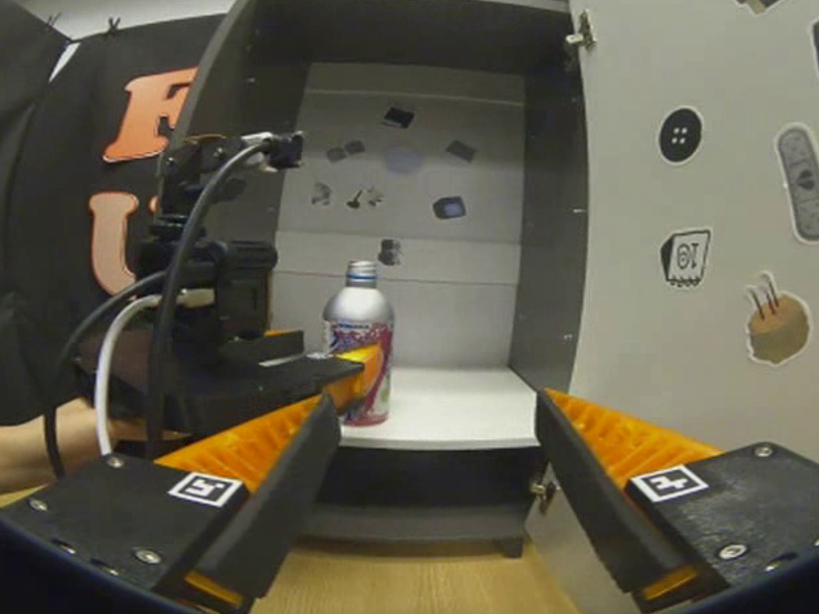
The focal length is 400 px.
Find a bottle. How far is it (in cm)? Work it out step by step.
Pixel: (355, 314)
Edge pixels: (324, 343), (392, 343)
Apparent size = 392 − 324 = 68 px
Physical size ≈ 6.5 cm
Depth = focal length × physical size / apparent size = 400 × 6.5 / 68 = 38.2 cm
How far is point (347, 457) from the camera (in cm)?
59.8
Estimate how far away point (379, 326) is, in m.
0.376
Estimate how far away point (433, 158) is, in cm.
65.4
